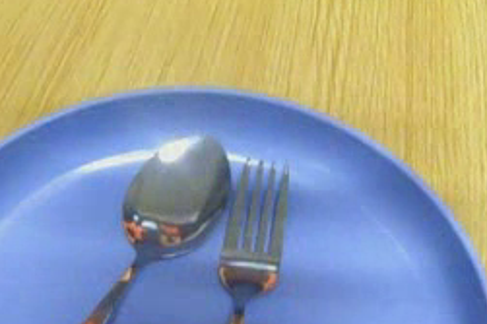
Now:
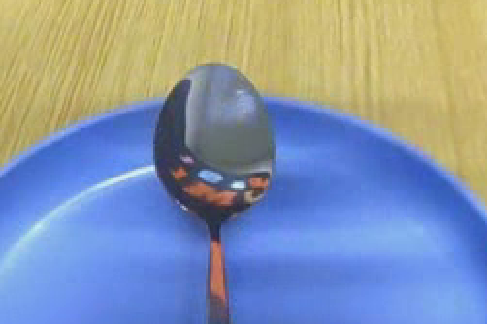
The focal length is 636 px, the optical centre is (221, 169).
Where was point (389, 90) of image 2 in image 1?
[352, 79]
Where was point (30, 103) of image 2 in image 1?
[23, 63]
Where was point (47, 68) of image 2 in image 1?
[44, 34]
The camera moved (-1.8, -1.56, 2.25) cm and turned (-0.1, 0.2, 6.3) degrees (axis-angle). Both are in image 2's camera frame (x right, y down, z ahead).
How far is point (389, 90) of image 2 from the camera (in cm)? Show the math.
Same point in image 1: (352, 79)
Lens distortion: too large to triangulate
Depth ≈ 26.6 cm
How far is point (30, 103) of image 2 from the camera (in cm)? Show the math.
Same point in image 1: (23, 63)
Lens distortion: too large to triangulate
Depth ≈ 27.5 cm
